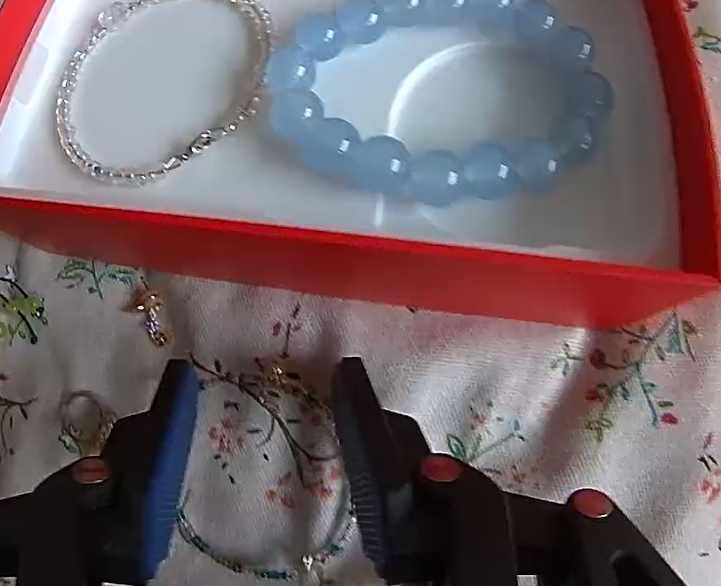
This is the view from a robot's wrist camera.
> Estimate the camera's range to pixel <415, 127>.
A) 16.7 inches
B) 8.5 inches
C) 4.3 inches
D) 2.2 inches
C
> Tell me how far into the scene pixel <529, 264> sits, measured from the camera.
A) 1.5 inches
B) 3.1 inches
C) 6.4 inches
B
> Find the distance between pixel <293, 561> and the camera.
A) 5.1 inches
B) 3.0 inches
A
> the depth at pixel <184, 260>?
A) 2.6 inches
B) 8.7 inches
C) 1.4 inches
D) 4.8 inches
D
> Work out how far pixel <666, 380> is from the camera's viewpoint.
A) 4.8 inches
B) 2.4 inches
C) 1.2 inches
A
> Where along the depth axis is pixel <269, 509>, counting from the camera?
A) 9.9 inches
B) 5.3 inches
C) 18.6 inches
B
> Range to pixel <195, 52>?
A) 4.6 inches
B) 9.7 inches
A
